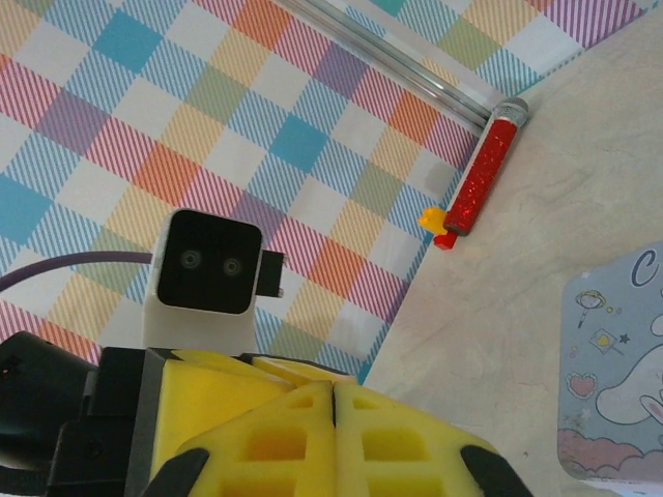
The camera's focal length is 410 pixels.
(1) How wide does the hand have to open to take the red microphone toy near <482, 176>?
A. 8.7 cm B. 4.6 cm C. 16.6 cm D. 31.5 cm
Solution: B
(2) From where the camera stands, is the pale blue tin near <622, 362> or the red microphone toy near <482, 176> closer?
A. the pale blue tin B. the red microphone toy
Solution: A
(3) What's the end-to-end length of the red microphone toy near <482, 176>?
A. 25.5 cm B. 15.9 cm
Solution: A
